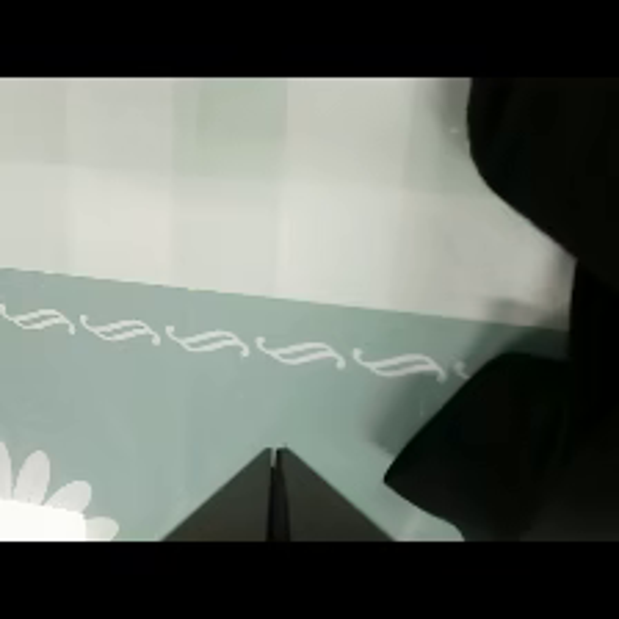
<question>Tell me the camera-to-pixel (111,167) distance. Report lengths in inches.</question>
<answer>9.2 in</answer>
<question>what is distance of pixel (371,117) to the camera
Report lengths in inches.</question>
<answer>8.3 in</answer>
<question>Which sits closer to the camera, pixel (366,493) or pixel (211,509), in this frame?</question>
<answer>pixel (211,509)</answer>
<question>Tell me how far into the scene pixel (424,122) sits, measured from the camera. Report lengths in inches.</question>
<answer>8.2 in</answer>
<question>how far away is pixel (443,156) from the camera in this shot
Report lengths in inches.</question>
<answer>8.2 in</answer>
